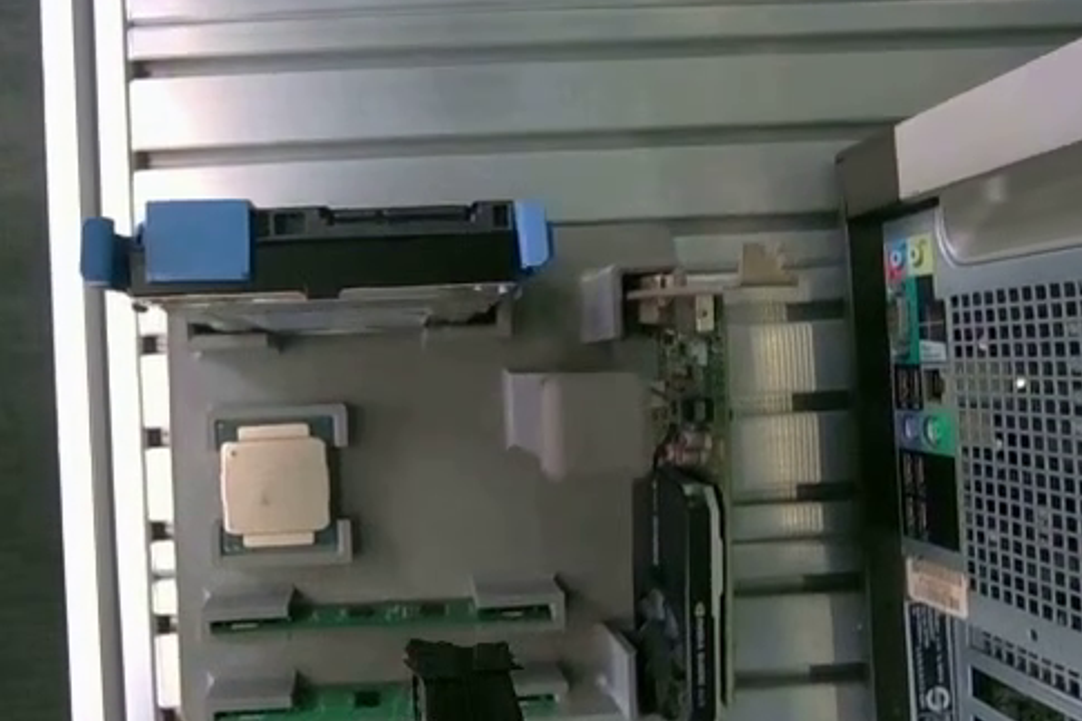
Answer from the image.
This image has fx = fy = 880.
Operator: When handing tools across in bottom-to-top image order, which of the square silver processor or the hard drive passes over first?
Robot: The square silver processor.
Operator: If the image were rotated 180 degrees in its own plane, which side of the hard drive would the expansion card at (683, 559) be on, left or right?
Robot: Left.
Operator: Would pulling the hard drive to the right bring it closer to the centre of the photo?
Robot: Yes.
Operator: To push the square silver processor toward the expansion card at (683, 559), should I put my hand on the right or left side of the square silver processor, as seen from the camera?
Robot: Left.
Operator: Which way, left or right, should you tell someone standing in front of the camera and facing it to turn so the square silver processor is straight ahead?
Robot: Right.
